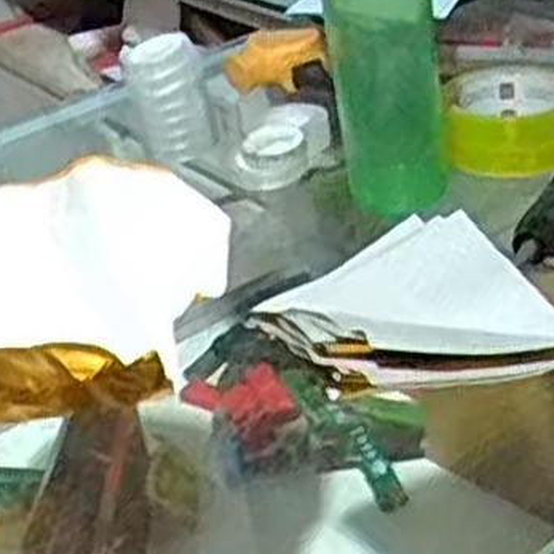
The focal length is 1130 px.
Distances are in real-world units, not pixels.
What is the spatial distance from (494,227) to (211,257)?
443 millimetres

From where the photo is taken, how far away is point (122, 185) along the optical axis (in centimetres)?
58.3

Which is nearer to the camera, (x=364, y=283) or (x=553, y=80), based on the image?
(x=364, y=283)

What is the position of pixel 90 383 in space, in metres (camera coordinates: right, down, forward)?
(-0.078, 0.045, 0.487)

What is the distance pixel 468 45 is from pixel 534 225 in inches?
18.68

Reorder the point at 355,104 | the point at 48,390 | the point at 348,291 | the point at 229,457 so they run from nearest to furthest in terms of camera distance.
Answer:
the point at 48,390 → the point at 348,291 → the point at 355,104 → the point at 229,457

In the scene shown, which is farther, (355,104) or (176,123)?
(176,123)

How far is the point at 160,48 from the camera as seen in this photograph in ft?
2.385

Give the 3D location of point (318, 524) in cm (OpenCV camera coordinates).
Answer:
(2.8, 16.6, 77.8)

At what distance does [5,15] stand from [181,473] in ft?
3.936

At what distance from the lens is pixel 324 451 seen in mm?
825

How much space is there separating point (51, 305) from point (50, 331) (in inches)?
0.53

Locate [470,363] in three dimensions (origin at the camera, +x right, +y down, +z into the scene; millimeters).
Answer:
(83, 37, 483)

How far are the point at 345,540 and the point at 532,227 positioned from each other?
28.6cm

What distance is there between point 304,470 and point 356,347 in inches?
13.94

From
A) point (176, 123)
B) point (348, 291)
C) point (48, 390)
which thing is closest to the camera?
point (48, 390)

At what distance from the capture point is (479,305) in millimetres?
526

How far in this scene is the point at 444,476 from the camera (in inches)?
31.13

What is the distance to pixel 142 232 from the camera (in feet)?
1.891

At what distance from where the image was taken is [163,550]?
0.747 meters

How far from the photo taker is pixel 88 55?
159.6 centimetres

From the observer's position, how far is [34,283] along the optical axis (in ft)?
1.940
